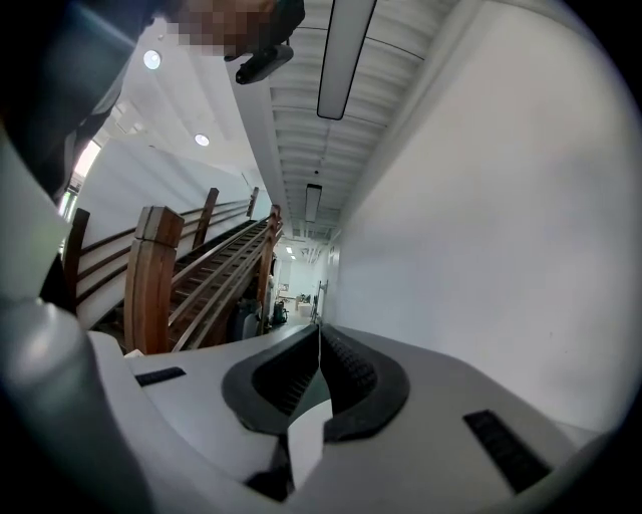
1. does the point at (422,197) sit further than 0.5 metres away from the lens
yes
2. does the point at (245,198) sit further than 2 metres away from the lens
yes
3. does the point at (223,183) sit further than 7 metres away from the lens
no
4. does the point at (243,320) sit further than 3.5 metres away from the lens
no
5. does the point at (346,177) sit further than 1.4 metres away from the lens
yes
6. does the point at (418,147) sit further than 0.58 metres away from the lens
yes
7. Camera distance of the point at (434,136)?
about 0.58 metres
